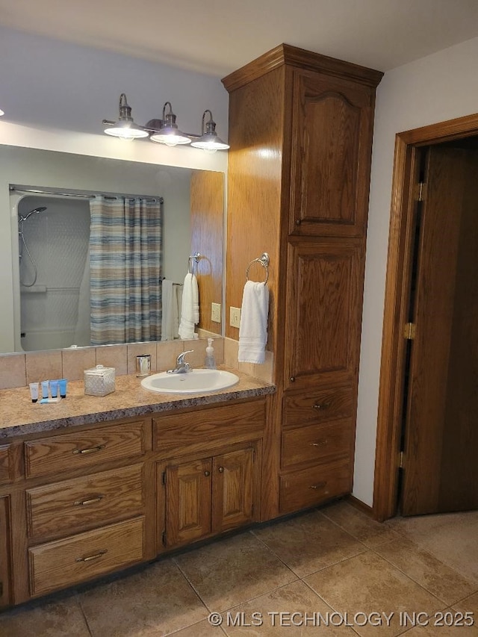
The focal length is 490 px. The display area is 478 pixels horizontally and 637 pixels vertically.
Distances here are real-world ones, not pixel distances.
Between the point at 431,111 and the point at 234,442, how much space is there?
183 centimetres

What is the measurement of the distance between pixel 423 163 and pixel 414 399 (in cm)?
123

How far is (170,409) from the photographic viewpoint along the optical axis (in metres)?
2.14

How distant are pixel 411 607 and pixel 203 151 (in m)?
2.36

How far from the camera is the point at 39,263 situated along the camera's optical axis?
2271mm

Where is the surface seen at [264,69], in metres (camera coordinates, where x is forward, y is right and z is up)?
(2.34, 0.12, 1.19)

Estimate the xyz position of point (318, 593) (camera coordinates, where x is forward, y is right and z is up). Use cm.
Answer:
(211, 34, -118)

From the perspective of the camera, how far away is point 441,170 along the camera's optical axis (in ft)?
8.16

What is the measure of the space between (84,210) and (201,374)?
3.29 feet

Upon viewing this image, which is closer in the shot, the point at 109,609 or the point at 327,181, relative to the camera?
the point at 109,609

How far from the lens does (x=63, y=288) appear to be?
7.70ft

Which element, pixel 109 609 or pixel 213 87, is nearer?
pixel 109 609

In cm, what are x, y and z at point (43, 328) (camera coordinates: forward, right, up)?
(230, -92, -5)

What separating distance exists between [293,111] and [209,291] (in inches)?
40.5

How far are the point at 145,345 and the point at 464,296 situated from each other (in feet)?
5.67

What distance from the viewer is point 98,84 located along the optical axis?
91.0 inches

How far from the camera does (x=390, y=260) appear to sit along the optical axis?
8.25 ft

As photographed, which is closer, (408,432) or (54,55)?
(54,55)

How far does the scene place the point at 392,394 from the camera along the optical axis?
8.50ft

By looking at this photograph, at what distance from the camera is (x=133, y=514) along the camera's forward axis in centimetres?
213

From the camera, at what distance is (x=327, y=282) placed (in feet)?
8.35
